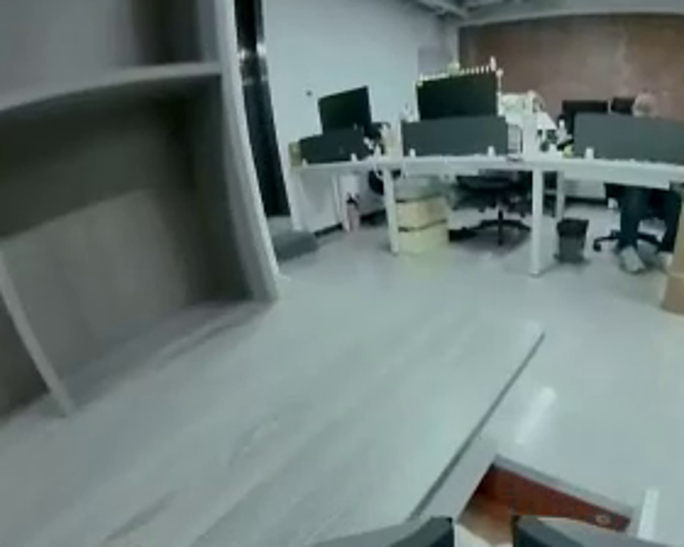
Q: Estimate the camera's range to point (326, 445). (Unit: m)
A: 0.218 m
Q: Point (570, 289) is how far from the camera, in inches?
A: 75.5 in
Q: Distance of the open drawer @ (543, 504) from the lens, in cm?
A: 22.9 cm
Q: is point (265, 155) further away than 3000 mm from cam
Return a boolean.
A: True
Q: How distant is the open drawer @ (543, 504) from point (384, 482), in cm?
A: 16.5 cm
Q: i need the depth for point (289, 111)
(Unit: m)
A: 3.634 m
